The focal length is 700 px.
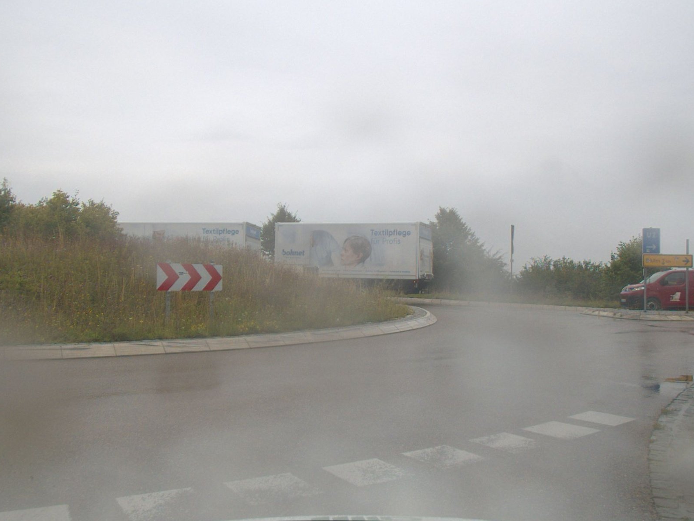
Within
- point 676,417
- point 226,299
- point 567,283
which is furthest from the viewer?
point 567,283

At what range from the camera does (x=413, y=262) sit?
3220 cm

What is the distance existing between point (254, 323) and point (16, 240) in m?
7.93

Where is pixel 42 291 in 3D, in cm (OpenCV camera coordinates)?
(-617, 59, 1405)

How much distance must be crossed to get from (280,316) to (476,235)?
3046cm

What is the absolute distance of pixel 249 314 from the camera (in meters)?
13.9

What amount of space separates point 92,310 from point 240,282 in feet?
16.1

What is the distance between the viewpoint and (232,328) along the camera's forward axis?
43.9ft

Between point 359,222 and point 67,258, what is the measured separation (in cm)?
1872

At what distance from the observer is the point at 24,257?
15.7 meters

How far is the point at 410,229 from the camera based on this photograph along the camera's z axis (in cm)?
3230

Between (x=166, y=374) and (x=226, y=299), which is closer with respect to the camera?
(x=166, y=374)

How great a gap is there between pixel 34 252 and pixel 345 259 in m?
18.9

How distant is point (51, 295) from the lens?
1396 centimetres

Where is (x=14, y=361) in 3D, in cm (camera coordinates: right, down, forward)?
(-478, 139, 997)

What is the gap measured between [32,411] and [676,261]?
24400 mm

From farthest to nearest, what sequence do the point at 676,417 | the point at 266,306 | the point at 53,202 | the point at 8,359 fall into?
the point at 53,202 → the point at 266,306 → the point at 8,359 → the point at 676,417

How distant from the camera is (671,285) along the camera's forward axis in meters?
30.6

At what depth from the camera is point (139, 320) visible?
12878 millimetres

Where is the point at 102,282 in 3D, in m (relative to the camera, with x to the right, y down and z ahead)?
(-4.64, 0.39, 13.18)

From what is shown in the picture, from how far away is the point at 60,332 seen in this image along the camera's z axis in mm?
11379

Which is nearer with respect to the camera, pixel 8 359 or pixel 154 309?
pixel 8 359

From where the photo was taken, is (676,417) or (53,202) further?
(53,202)
